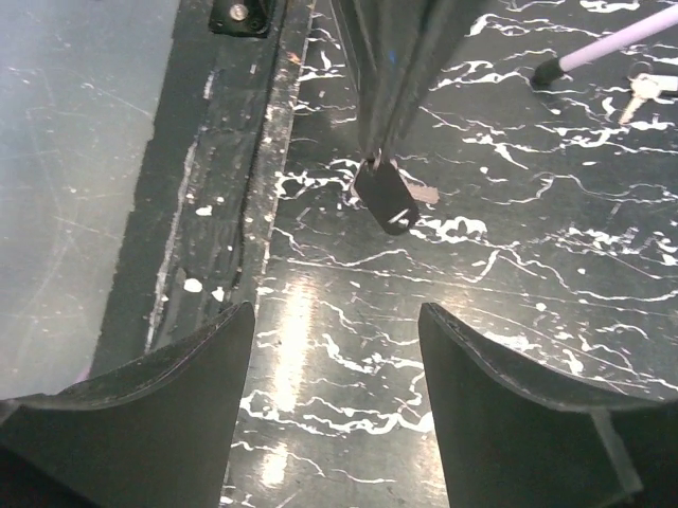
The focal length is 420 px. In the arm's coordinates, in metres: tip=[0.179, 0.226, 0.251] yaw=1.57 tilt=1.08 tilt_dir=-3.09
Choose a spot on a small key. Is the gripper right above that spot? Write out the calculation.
Small key: pixel (646, 89)
Spot straight below the gripper: (364, 335)
Gap right in the picture: about 0.271 m
Gap up in the picture: about 0.226 m
Picture right, in the arm's axes = (cos(yaw), sin(yaw)) = (cos(1.57), sin(1.57)) = (0.001, 1.000)
Picture up, in the arm's axes = (-sin(yaw), cos(yaw)) = (-1.000, 0.001)
Move = gap right * picture right + gap up * picture up = 0.271 * (0.001, 1.000) + 0.226 * (-1.000, 0.001) = (-0.226, 0.271) m
New position = tip + move = (0.179, 0.226) + (-0.226, 0.271) = (-0.047, 0.497) m
Distance to move = sqrt((-0.226)^2 + 0.271^2) = 0.353 m
Lined up (within 0.02 m)? 0.353 >= 0.02, so no
